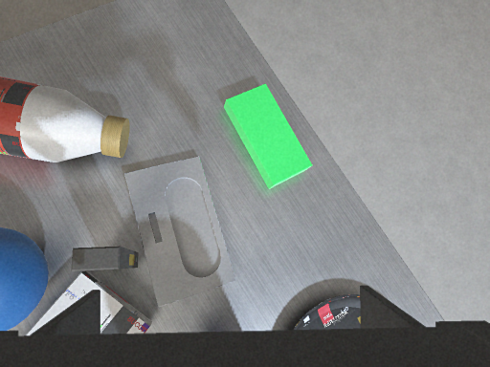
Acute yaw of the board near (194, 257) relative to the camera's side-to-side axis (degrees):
72
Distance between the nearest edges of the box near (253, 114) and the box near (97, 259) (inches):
4.7
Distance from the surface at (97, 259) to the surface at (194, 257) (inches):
4.0
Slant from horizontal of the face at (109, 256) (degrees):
0
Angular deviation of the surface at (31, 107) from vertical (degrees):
90
